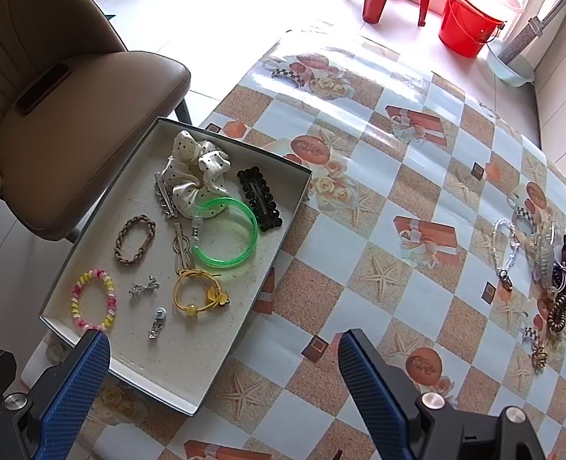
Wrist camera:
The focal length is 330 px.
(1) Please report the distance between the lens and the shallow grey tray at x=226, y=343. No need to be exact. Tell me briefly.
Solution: Maybe 33 cm.
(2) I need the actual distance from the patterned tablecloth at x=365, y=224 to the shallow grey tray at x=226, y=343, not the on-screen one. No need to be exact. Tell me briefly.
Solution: Best guess: 21 cm.
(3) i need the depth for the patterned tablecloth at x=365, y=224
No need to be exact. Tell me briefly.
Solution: It's about 39 cm away.
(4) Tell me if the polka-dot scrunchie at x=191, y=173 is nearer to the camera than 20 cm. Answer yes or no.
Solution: no
